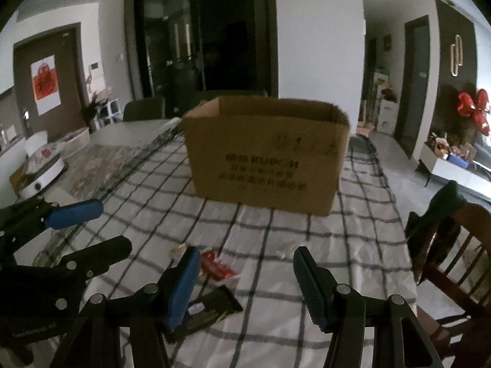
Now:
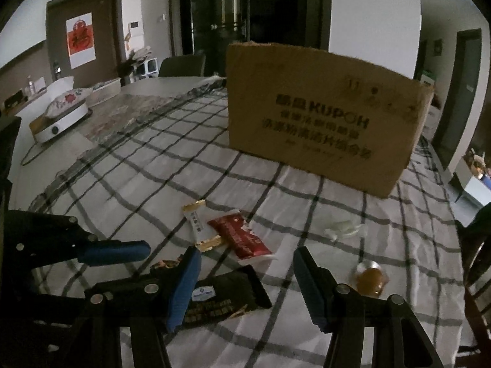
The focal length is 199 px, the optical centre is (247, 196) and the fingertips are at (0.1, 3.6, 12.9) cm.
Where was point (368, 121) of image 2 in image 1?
[297, 163]
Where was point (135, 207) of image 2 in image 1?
[133, 256]
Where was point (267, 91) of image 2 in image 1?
[217, 152]
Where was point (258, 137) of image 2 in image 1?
[217, 186]
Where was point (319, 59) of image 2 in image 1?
[253, 123]
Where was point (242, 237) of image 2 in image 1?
[216, 266]
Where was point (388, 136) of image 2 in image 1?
[316, 170]
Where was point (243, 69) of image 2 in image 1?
[196, 135]
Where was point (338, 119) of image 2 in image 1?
[275, 166]
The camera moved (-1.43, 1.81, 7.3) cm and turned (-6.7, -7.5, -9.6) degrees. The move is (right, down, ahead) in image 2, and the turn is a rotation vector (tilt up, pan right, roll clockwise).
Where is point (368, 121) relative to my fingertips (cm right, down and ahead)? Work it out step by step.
In image 1: (297, 163)
Lens distortion: too large to triangulate
Estimated depth ≈ 16.2 cm
Right of the camera ≈ 12.1 cm
Down from the camera ≈ -7.5 cm
From the fingertips = (right, down, depth) − fingertips = (12.1, -7.5, 16.2) − (0.1, 3.6, 12.9) = (12.0, -11.1, 3.3) cm
Is that point where the fingertips would close? no
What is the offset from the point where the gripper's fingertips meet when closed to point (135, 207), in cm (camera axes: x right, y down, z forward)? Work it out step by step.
In image 1: (133, 256)
Lens distortion: too large to triangulate
Estimated depth ≈ 20.4 cm
Right of the camera ≈ -12.9 cm
Down from the camera ≈ 1.3 cm
From the fingertips = (right, down, depth) − fingertips = (-12.9, 1.3, 20.4) − (0.1, 3.6, 12.9) = (-13.0, -2.3, 7.5) cm
Is that point where the fingertips would close? no
